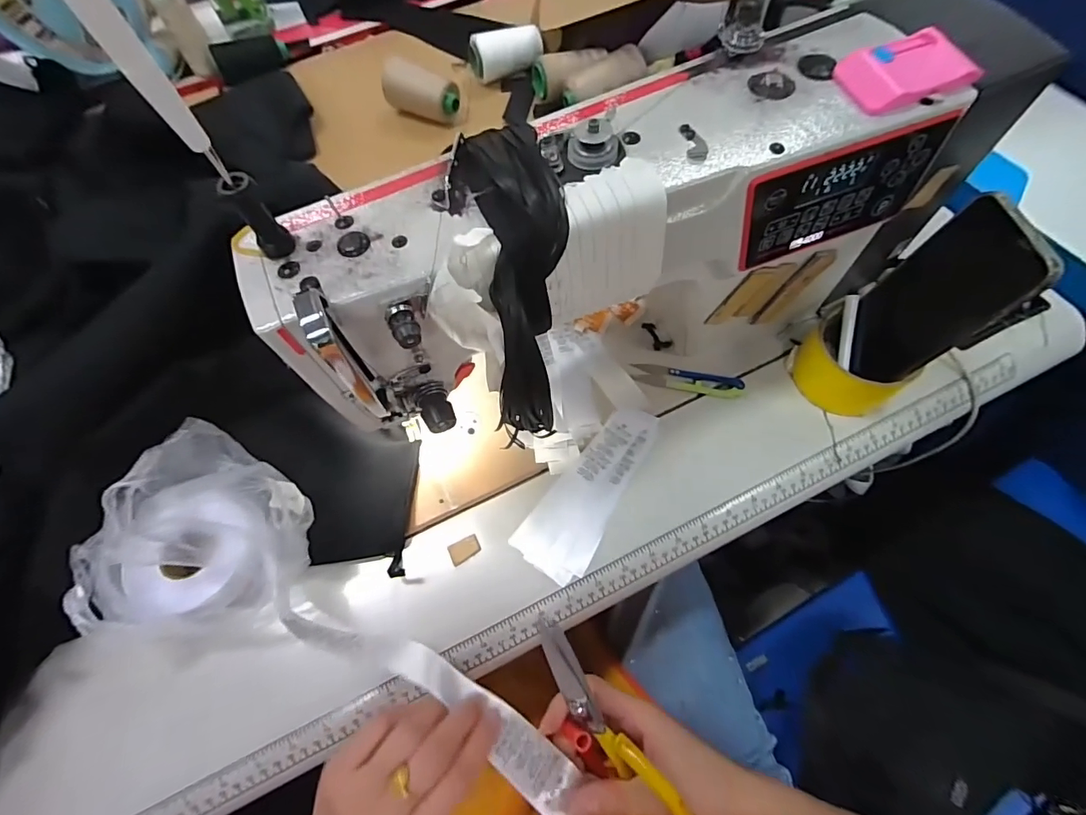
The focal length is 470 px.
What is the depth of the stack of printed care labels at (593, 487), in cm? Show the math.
Opposite edges: (657, 418), (534, 567)
True size across the view ≈ 17.1 cm
Size in pixels = √((657 − 534)² + (567 − 418)²) = 193 px
Depth = focal length × true size ÷ size in pixels = 470 × 17.1 ÷ 193 = 41.6 cm
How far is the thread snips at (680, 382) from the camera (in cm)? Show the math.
Opposite edges: (629, 372), (743, 390)
True size across the view ≈ 11.0 cm
Size in pixels = √((743 − 629)² + (390 − 372)²) = 115 px
Depth = focal length × true size ÷ size in pixels = 470 × 11.0 ÷ 115 = 45.0 cm
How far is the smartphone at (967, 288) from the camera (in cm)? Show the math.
Opposite edges: (856, 375), (1033, 225)
True size across the view ≈ 17.6 cm
Size in pixels = √((1033 − 856)² + (375 − 225)²) = 232 px
Depth = focal length × true size ÷ size in pixels = 470 × 17.6 ÷ 232 = 35.7 cm
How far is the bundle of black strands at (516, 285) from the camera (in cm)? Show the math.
Opposite edges: (481, 131), (553, 430)
True size across the view ≈ 18.5 cm
Size in pixels = √((553 − 481)² + (430 − 131)²) = 308 px
Depth = focal length × true size ÷ size in pixels = 470 × 18.5 ÷ 308 = 28.2 cm
